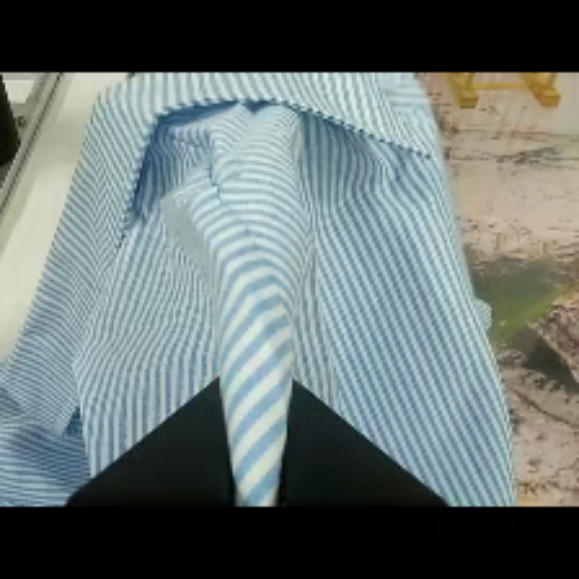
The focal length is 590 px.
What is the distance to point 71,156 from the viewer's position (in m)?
0.641

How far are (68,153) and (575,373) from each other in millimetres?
533

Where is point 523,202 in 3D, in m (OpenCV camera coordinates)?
(0.276, -0.120, 0.602)

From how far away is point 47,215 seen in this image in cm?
56.8

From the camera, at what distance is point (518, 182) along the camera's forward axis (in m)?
0.628

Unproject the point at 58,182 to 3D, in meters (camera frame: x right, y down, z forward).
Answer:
(-0.197, -0.142, 0.607)

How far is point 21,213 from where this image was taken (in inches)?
22.34

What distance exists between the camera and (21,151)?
616mm

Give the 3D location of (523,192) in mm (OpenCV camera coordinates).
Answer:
(282, -133, 615)

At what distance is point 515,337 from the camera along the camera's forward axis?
1.564ft

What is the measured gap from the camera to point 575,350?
0.463 m

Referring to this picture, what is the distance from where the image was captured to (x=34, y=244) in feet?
1.767

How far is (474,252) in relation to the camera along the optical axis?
1.801ft
